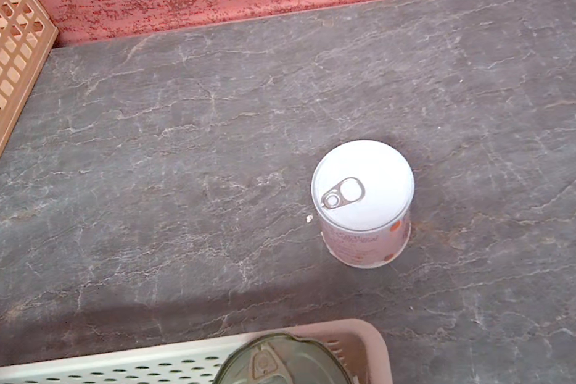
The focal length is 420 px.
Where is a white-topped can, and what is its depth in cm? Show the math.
Location: (362, 179)
Edges: (314, 204), (410, 204)
Size in pixels = 410 - 314 = 96 px
Real size ~ 6.9 cm
Depth = focal length * real size / size in pixels = 420 * 6.9 / 96 = 30.2 cm
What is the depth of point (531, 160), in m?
0.36
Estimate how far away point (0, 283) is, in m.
0.39
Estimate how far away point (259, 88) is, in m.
0.47
